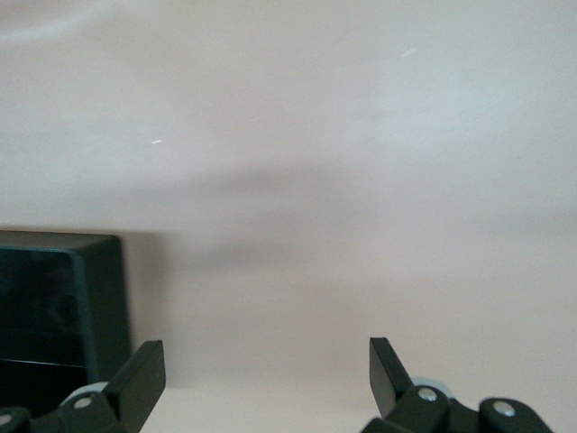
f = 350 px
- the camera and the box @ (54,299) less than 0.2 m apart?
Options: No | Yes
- No
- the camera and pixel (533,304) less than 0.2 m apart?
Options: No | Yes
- No
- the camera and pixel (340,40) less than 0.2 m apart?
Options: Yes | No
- No
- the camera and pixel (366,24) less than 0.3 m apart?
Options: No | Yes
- No
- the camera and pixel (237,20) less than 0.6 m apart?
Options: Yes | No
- Yes
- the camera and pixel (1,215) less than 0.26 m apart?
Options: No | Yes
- No
